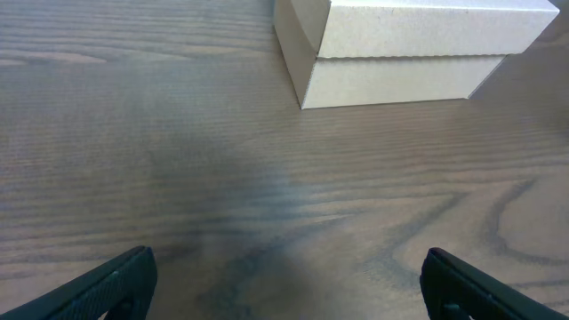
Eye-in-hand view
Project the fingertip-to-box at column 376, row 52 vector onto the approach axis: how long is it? about 0.16 meters
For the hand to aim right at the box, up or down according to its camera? up
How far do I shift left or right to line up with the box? right by 0.07 meters
